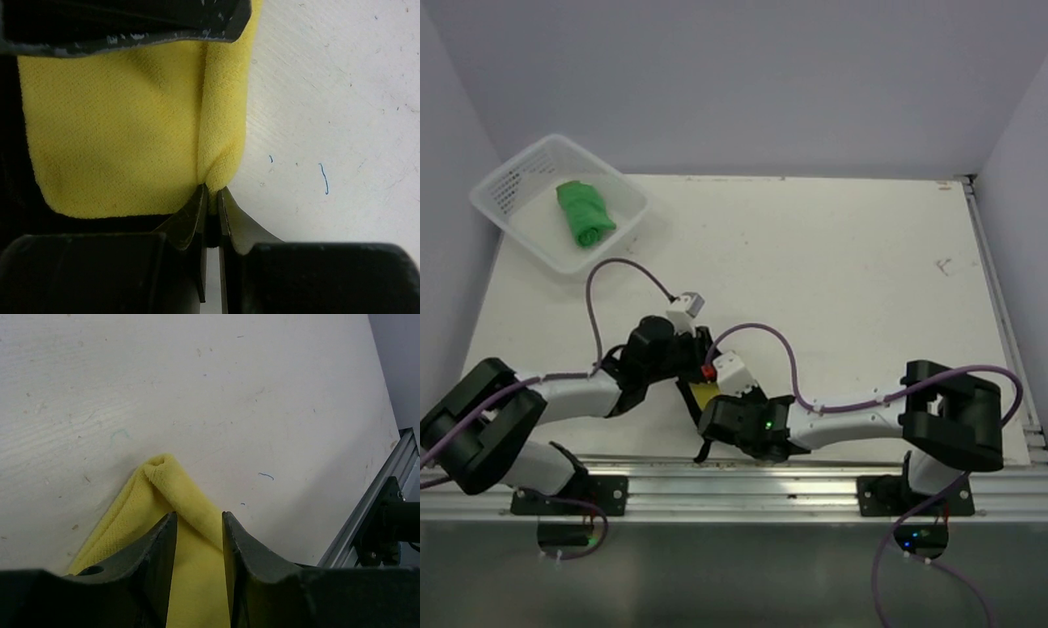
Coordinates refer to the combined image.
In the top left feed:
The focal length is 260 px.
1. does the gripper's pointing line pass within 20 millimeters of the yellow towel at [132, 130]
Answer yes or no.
No
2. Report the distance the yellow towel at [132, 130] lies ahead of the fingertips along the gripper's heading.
0.5 inches
